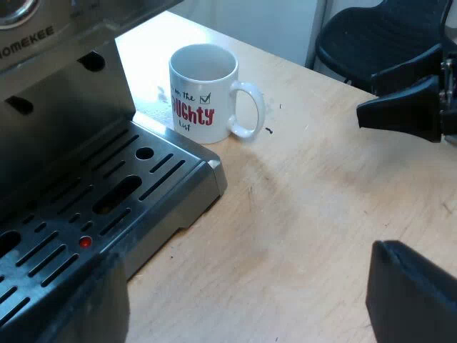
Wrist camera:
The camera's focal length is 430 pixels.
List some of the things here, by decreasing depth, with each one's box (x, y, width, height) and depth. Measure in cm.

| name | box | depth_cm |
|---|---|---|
| black chair | [316, 0, 140, 95] | 108.5 |
| white mug | [169, 44, 96, 100] | 47.2 |
| silver espresso machine | [0, 0, 227, 343] | 40.5 |

